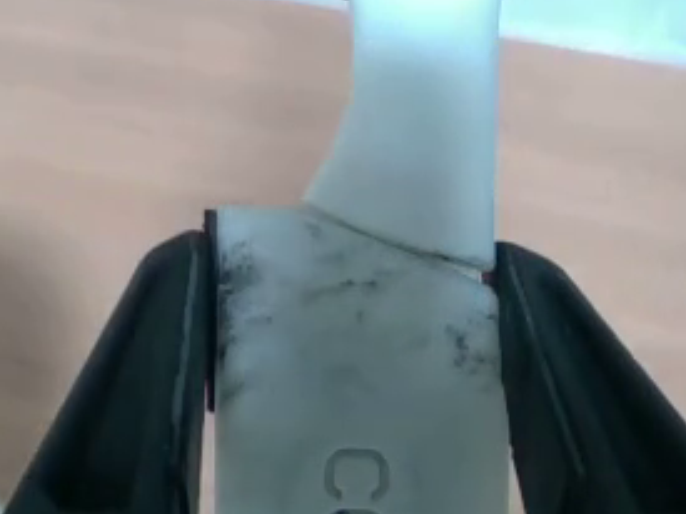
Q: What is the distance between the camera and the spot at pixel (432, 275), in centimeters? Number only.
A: 12.5
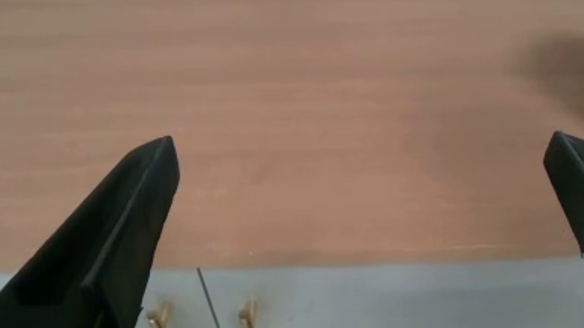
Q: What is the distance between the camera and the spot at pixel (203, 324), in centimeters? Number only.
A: 47.5
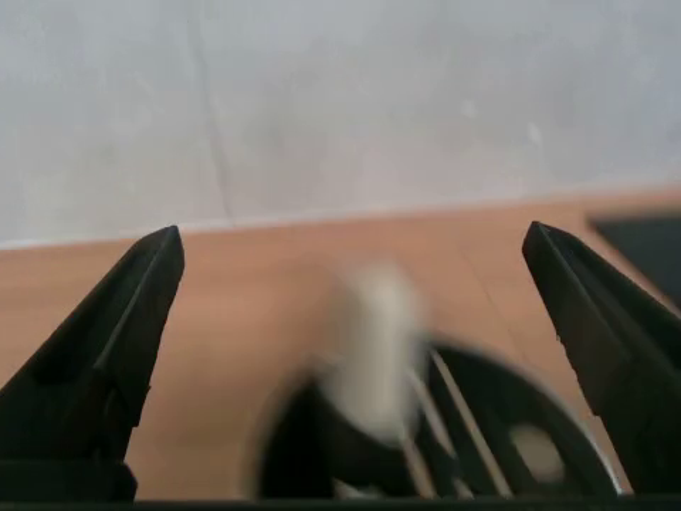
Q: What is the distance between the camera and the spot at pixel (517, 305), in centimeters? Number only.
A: 58.3
